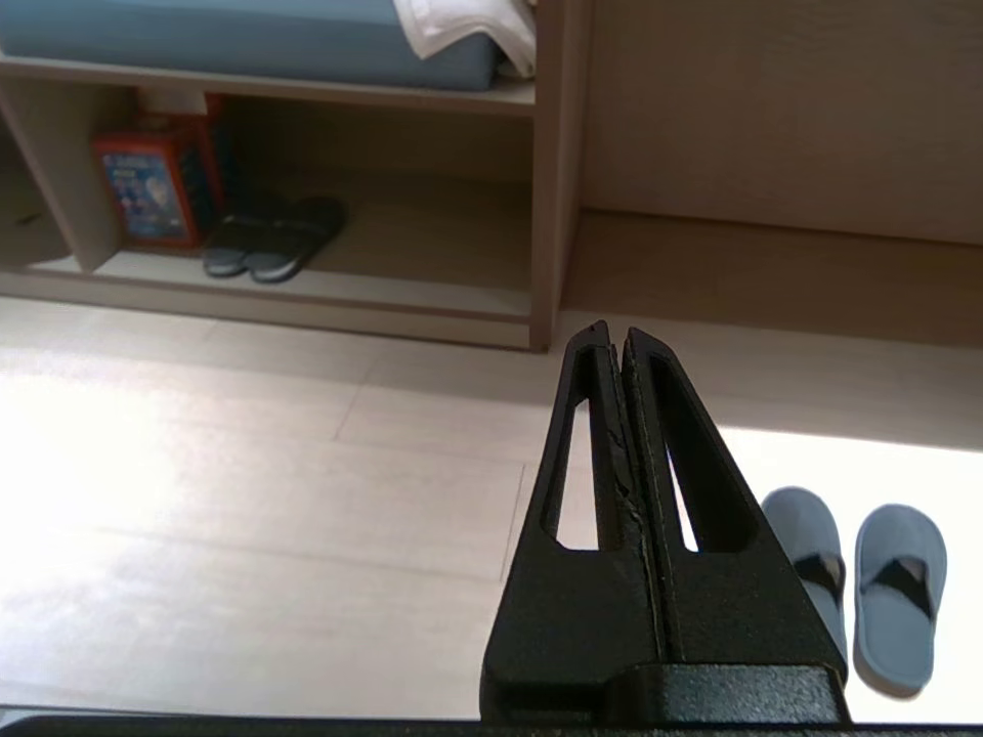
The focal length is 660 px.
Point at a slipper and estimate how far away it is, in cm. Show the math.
Location: (898, 544)
Edge pixels: (855, 600), (939, 602)
Span in pixels = sqrt((939 - 855)^2 + (602 - 600)^2) = 84 px
Physical span ≈ 9.9 cm
Depth = focal length * physical span / span in pixels = 660 * 9.9 / 84 = 77.8 cm
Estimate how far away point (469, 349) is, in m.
1.156
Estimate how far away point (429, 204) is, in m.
1.383
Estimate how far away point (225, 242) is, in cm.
119.0
